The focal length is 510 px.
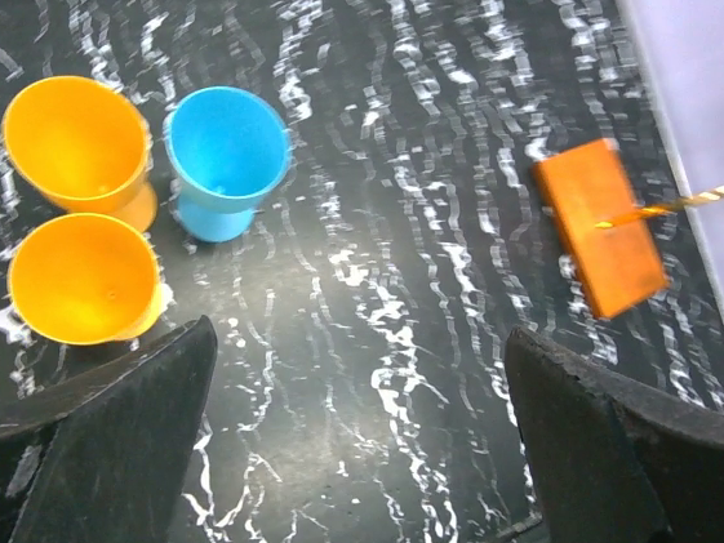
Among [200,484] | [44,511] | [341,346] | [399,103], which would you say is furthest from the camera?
[399,103]

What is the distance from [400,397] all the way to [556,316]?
0.227 meters

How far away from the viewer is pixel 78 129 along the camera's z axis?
0.357 m

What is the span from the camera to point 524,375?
13.2 cm

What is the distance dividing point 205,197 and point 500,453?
0.426m

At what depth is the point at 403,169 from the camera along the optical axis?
1.901 feet

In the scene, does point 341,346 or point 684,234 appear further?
point 684,234

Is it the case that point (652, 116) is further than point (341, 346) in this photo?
Yes

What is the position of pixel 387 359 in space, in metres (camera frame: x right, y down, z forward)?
(0.028, 0.093, 0.540)

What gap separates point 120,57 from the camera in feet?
1.628

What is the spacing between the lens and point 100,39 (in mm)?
492

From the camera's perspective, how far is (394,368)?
1.777 feet

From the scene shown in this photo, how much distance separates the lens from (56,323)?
0.328 metres

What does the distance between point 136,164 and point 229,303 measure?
17.0cm

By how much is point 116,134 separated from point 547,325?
0.502 metres

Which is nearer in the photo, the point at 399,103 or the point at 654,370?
the point at 399,103

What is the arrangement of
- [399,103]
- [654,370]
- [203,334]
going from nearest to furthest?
1. [203,334]
2. [399,103]
3. [654,370]

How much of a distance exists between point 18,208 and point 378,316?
0.355 m

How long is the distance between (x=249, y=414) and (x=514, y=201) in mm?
395

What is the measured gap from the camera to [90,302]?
1.296 feet

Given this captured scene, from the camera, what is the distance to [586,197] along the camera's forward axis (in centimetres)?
63.4

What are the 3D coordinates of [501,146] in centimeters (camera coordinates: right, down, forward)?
(17.4, -15.6, 62.9)

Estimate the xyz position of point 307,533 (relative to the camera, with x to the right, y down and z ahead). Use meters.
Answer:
(-0.052, 0.254, 0.489)
